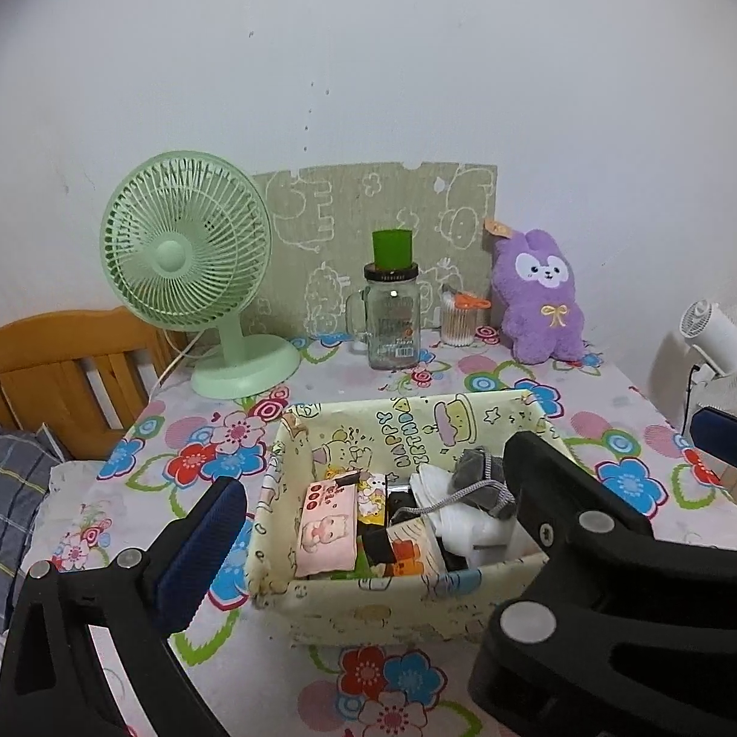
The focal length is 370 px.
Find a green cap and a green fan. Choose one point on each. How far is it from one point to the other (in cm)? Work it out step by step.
Green cap: pixel (392, 244), depth ≈ 44.8 cm
Green fan: pixel (187, 222), depth ≈ 31.5 cm
Gap in the image plane ≈ 20.9 cm
Depth gap = 44.8 - 31.5 = 13.3 cm
Straight-line distance = √(gap in the image plane² + depth gap²) = √(20.9² + 13.3²) = 24.8 cm
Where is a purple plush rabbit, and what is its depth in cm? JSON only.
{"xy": [533, 279], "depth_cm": 51.4}
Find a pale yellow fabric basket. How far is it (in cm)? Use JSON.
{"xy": [389, 435], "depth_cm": 28.8}
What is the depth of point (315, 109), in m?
0.453
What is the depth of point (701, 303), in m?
0.544
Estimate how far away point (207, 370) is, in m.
0.499
